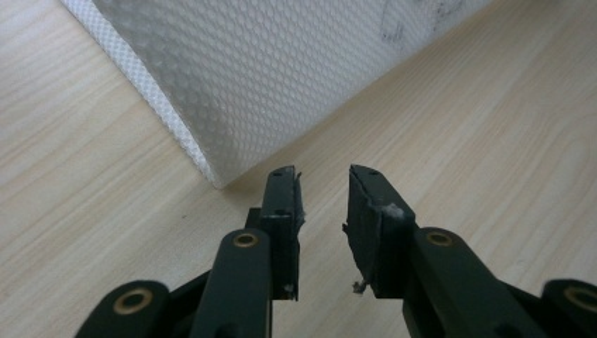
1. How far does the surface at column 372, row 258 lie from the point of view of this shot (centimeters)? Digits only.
7.7
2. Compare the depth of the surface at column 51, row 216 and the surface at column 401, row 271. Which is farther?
surface at column 51, row 216
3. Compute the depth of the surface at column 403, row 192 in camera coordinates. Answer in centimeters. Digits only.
15.5
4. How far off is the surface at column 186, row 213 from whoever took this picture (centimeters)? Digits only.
14.7
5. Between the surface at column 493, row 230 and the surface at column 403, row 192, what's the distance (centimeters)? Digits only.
4.7
